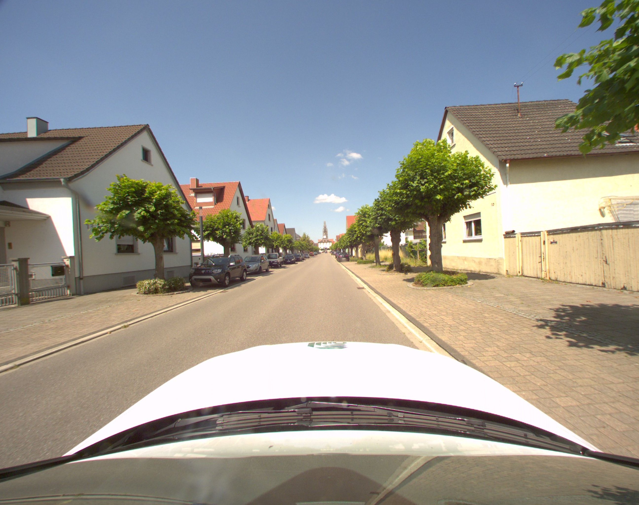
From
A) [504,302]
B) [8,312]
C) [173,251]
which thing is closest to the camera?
[504,302]

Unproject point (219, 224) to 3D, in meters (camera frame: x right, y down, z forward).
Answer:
(-7.16, -1.79, 16.36)

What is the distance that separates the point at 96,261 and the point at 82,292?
1508 millimetres

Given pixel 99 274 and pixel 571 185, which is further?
pixel 99 274

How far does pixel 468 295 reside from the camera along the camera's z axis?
6.95 m

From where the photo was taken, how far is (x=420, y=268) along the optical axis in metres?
16.1

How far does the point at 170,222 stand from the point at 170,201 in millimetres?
862

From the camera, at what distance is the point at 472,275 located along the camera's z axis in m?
10.7

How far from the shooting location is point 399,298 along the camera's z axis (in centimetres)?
736

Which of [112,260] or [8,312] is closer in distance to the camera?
[8,312]

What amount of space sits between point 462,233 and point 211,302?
12.8 metres

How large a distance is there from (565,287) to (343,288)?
274 inches

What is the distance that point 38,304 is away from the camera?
887 centimetres

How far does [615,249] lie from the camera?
246 inches

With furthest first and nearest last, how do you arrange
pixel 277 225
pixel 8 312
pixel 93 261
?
pixel 277 225 → pixel 93 261 → pixel 8 312

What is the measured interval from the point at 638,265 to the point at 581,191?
6028 millimetres

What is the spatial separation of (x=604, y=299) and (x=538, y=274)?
3693mm

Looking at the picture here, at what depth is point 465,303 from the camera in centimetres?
607

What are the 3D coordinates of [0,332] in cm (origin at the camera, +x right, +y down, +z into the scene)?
(-753, 187, 557)

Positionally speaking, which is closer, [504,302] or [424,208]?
[504,302]

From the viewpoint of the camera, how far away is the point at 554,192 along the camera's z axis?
33.2 ft

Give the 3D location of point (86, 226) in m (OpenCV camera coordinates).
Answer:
(-10.62, -1.09, 10.70)

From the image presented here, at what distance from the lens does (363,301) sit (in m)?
7.43
